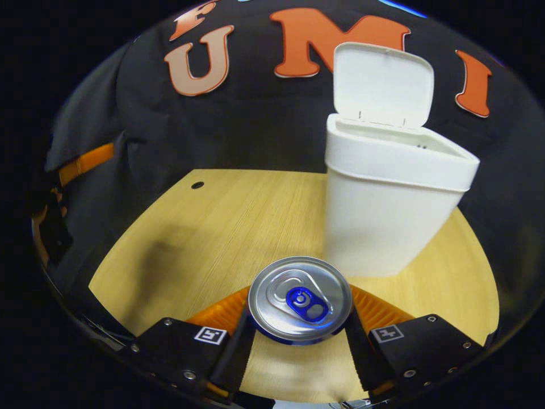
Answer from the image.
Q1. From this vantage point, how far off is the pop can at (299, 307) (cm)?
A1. Somewhere near 8.4 cm.

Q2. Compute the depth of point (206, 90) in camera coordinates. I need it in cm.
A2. Close to 41.6 cm.

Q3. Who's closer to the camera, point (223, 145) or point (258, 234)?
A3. The closer one is point (258, 234).

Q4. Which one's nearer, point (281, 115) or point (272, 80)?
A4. Point (272, 80) sits closer.

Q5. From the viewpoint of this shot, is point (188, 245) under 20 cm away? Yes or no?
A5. no

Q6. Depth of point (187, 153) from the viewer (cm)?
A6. Depth: 61.0 cm.

